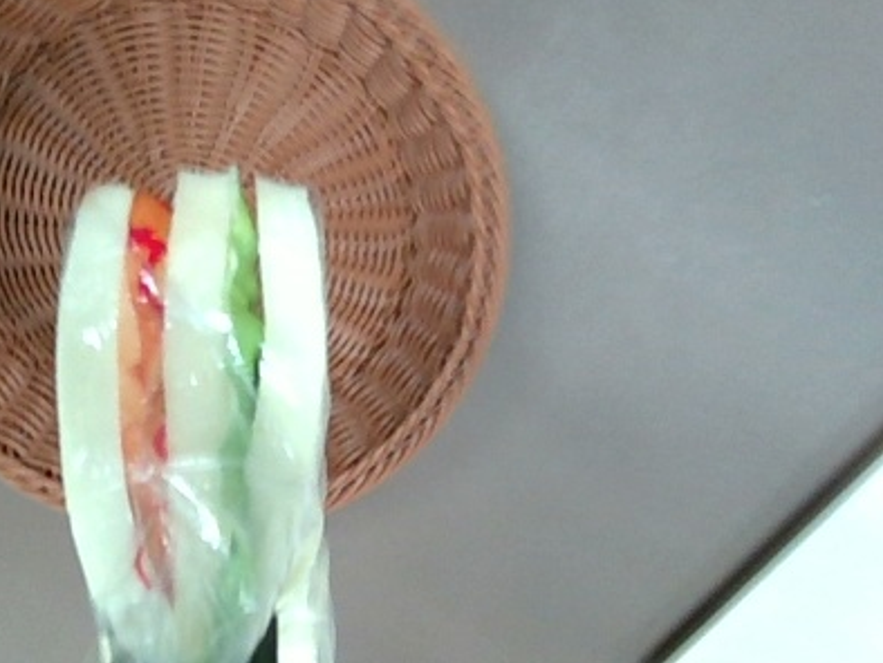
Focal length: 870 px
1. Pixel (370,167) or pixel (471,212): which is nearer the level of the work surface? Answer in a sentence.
The one that's lower is pixel (370,167).
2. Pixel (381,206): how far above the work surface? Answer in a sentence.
Pixel (381,206) is 1.7 cm above the work surface.
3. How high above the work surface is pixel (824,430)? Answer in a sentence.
Measured up from the work surface, pixel (824,430) is at 0.0 cm.
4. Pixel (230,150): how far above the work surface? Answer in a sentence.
Measured up from the work surface, pixel (230,150) is at 1.8 cm.
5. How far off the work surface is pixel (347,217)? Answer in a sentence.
Pixel (347,217) is 1.8 cm above the work surface.
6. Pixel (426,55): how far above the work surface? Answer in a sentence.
Measured up from the work surface, pixel (426,55) is at 5.6 cm.
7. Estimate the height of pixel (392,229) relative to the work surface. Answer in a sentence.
Pixel (392,229) is 1.6 cm above the work surface.
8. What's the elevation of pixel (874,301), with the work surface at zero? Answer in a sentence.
Measured up from the work surface, pixel (874,301) is at 0.0 cm.
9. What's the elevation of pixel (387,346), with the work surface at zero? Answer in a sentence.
Measured up from the work surface, pixel (387,346) is at 1.9 cm.
